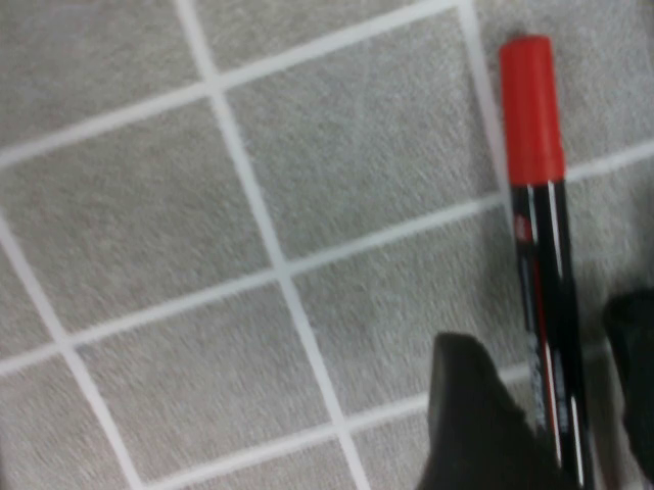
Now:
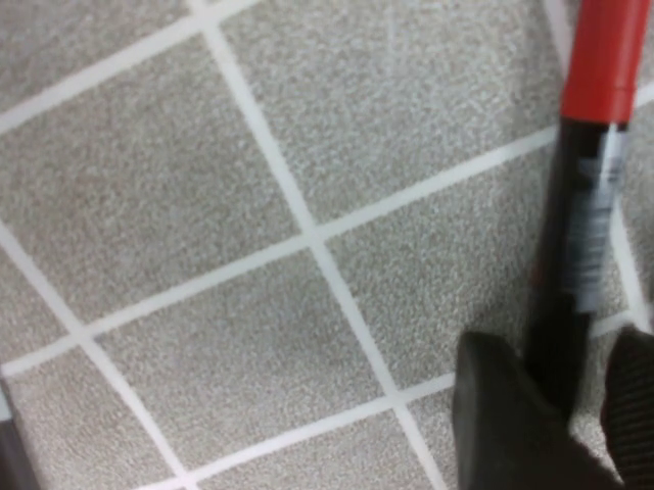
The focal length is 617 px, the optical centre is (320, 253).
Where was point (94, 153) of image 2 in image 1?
[103, 183]
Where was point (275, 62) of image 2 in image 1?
[267, 126]
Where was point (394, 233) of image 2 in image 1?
[351, 274]
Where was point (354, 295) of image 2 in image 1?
[312, 326]
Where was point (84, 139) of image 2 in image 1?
[97, 171]
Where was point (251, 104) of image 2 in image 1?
[243, 157]
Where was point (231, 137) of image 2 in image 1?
[223, 181]
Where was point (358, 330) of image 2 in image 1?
[312, 358]
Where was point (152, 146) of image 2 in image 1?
[154, 182]
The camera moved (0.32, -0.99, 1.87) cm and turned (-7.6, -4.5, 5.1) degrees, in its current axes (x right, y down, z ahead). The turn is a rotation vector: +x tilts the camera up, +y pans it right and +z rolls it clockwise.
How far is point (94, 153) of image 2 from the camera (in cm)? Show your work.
Match in image 1: (103, 183)
Lens distortion: small
Corrected for the turn = (103, 183) rotated by (7.6, 4.5, -5.1) degrees = (143, 119)
Shift in x = 143 - 94 = 49 px
Pixels from centre = 143 - 320 = -177 px
Depth = (focal length * move right - pixels from centre * move ahead) / shift = (617 * 0.32 - (-177) * 1.87) / 49 = (197.44 - (-330.99)) / 49 = 528.43 / 49 = 10.8 cm
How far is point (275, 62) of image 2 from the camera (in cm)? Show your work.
Match in image 1: (267, 126)
Lens distortion: small
Corrected for the turn = (267, 126) rotated by (7.6, 4.5, -5.1) degrees = (299, 42)
Shift in x = 299 - 275 = 24 px
Pixels from centre = 299 - 320 = -21 px
Depth = (focal length * move right - pixels from centre * move ahead) / shift = (617 * 0.32 - (-21) * 1.87) / 24 = (197.44 - (-39.27)) / 24 = 236.71 / 24 = 9.9 cm
